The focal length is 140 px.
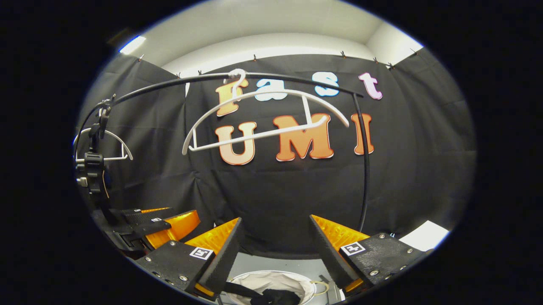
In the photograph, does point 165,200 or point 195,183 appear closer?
point 165,200

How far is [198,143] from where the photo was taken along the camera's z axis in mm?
998

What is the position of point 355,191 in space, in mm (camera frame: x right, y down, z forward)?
(584, 288, 797)

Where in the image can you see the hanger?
(263, 123)

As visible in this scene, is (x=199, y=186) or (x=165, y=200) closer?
(x=165, y=200)

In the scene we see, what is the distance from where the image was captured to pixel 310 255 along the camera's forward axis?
2.937 ft

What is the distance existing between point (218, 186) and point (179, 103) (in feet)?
3.003

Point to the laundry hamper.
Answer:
[297,283]

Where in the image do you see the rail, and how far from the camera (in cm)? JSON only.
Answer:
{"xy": [297, 79], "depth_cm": 32.2}

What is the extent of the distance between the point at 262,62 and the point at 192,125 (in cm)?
83.8

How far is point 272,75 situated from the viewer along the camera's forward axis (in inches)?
11.82

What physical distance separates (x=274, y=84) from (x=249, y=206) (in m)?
1.067

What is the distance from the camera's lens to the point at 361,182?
2.581 feet

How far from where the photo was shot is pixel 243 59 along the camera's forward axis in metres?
0.941

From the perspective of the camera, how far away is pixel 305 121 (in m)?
0.864

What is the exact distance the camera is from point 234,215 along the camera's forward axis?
1014 mm

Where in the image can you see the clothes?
[271, 295]

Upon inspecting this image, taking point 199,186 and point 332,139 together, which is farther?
point 199,186

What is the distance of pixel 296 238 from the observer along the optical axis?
2.981 feet

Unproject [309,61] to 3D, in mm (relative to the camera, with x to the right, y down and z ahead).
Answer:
(294, -847, 799)

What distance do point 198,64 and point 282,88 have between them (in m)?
1.082
